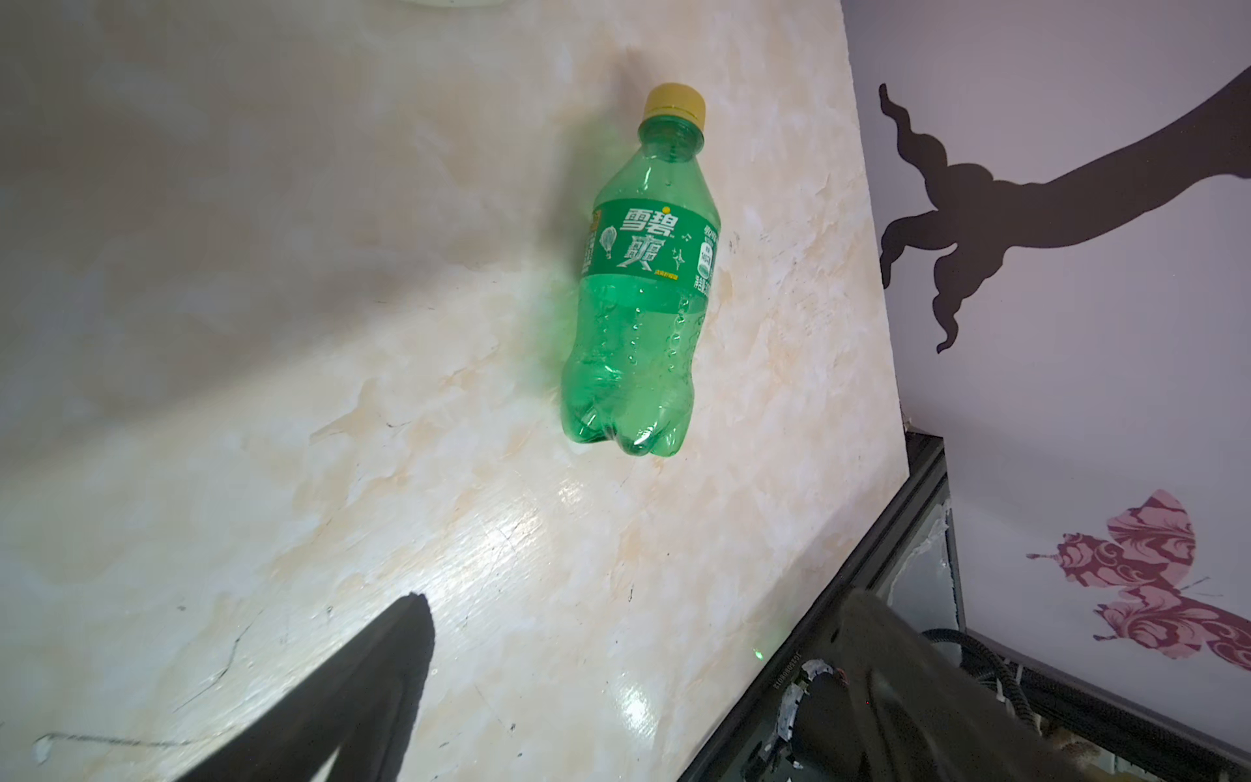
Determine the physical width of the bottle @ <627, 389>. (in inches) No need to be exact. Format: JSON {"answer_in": 2}
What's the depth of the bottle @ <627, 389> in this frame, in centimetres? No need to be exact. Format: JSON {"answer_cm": 18}
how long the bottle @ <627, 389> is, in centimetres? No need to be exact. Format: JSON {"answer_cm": 16}
